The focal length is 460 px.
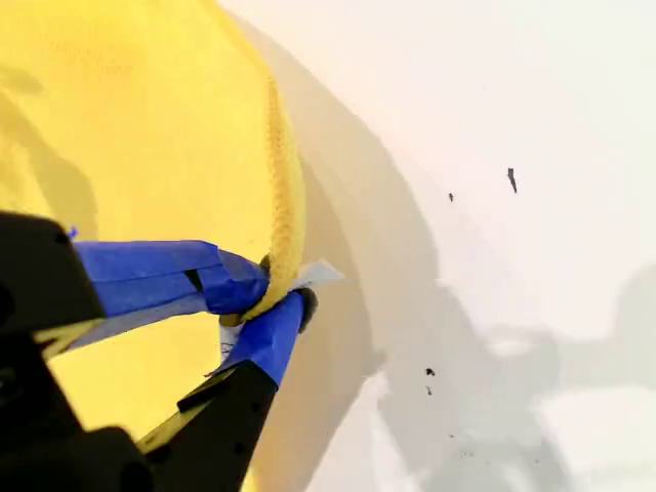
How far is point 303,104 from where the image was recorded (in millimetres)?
196

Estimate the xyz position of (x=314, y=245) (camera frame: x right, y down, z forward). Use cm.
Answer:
(-0.8, 0.0, 19.9)

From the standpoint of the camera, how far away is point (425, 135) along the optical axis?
181 millimetres

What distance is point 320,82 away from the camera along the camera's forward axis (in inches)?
7.63

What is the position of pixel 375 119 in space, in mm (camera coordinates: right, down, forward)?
(18, -51, 187)

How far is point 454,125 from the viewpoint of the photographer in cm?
17.7

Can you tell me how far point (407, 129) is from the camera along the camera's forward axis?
7.21 inches

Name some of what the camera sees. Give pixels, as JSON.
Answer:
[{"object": "white tag", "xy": [319, 273]}]

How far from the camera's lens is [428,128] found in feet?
0.592

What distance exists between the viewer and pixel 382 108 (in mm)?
186

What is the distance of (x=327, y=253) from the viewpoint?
197 mm
